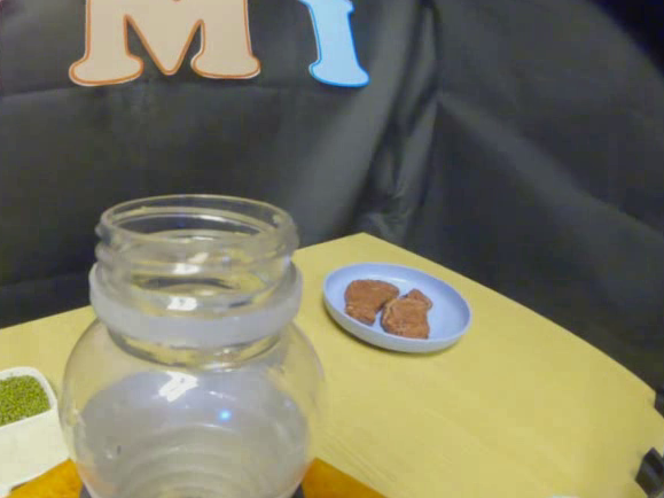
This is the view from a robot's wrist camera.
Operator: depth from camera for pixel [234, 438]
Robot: Around 6.8 cm
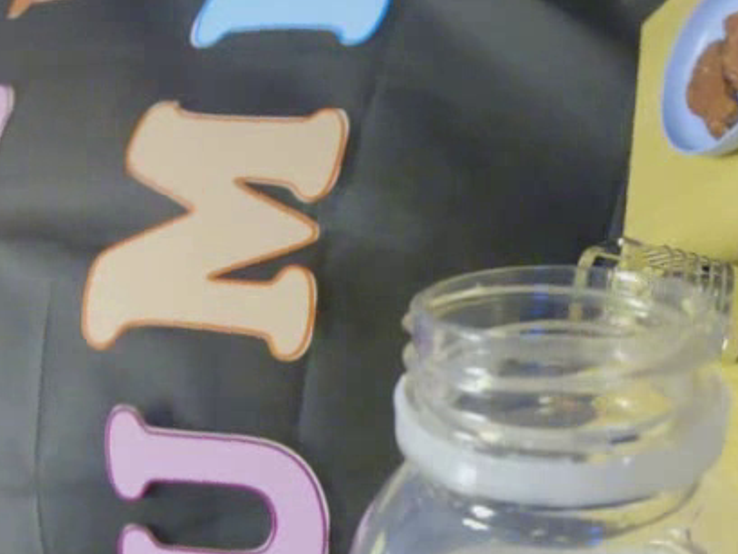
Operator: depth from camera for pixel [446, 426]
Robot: Around 6.8 cm
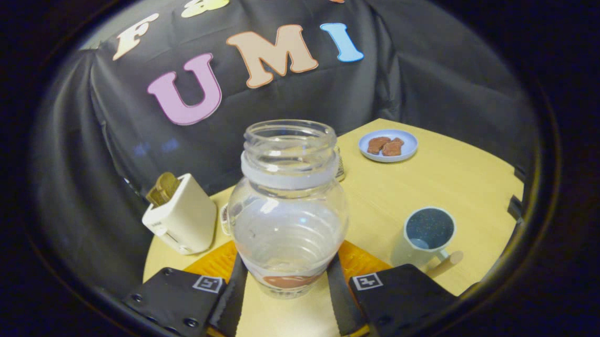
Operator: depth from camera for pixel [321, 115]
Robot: Around 71.7 cm
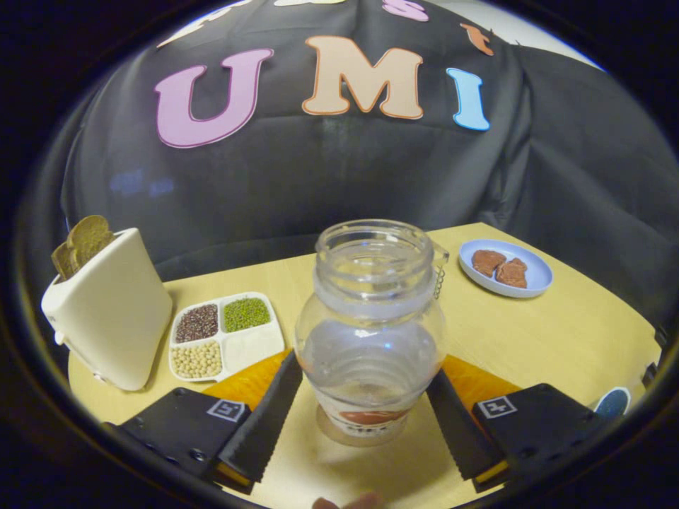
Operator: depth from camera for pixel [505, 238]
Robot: Around 50.7 cm
